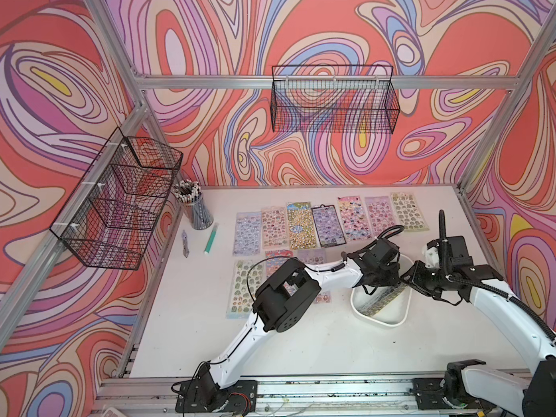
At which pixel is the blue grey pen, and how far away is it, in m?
(184, 236), 1.054 m
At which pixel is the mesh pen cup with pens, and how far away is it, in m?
(189, 194), 0.956 m
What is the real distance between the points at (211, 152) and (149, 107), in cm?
25.2
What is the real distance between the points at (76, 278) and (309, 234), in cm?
67.3
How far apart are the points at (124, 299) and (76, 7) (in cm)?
77.7
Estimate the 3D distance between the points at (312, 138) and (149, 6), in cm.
60.1
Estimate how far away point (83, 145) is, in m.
0.72
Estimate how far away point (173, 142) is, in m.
1.09
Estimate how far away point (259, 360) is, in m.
0.89
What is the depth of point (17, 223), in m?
0.56
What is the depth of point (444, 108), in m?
1.01
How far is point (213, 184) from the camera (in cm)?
125.1
